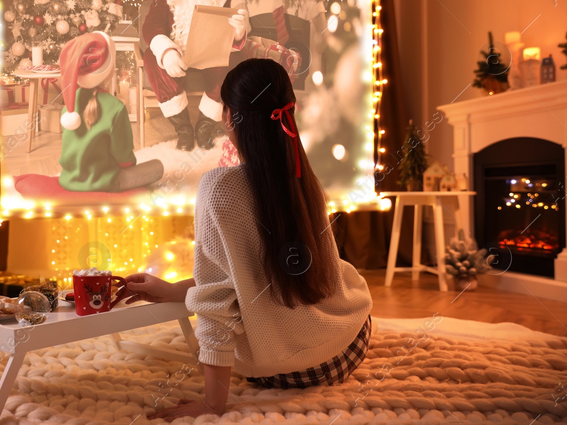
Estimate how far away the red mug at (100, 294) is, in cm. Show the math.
Endpoints: (73, 290), (128, 290)
True size ≈ 13.8 cm
Size in pixels = 128 - 73 = 55 px
Focal length ≈ 600 px
Depth = focal length · true size / size in pixels = 600 · 13.8 / 55 = 150.5 cm
